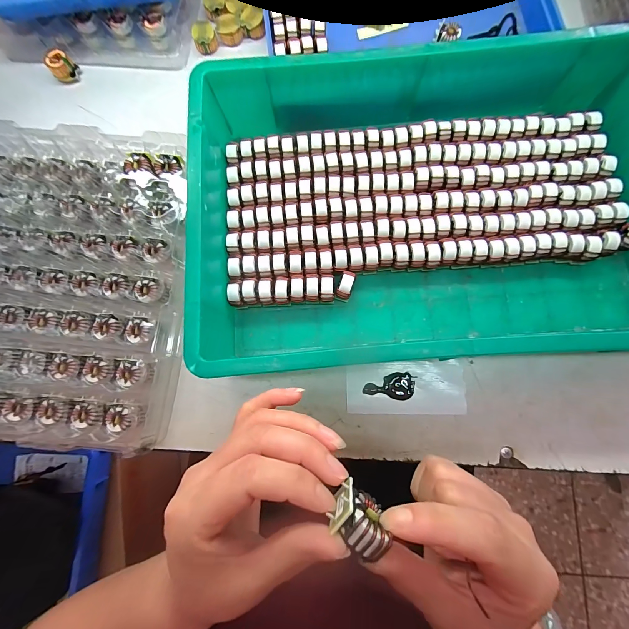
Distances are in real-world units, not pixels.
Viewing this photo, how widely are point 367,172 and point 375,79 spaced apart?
9.0cm

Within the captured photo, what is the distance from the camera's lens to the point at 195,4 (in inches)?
15.32

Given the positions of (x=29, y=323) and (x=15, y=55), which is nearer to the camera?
(x=29, y=323)

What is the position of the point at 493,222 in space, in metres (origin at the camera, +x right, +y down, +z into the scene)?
(0.175, -0.091, 0.294)

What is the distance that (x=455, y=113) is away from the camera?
0.347 meters

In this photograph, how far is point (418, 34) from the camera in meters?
0.363

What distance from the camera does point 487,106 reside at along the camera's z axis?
0.342m

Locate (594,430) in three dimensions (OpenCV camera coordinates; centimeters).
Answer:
(26.4, 11.0, 28.4)

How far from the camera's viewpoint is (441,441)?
0.286 meters

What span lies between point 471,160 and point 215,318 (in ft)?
0.996

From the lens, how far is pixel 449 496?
5.49 inches

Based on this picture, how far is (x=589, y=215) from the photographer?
29.1 cm

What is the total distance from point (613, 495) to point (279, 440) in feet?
4.271

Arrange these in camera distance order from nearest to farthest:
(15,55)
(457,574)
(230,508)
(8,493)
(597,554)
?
1. (230,508)
2. (457,574)
3. (15,55)
4. (8,493)
5. (597,554)

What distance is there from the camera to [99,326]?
0.946 ft

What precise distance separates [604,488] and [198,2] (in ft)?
4.889

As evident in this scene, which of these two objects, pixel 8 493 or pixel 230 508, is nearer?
pixel 230 508

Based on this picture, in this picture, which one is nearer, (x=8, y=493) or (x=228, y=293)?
(x=228, y=293)

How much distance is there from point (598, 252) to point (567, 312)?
62 mm

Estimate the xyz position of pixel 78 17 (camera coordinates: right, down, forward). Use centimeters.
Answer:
(-29.2, -36.7, 37.1)

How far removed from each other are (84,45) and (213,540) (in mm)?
575

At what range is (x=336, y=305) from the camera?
1.028 feet

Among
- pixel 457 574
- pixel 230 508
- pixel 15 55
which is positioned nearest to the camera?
pixel 230 508
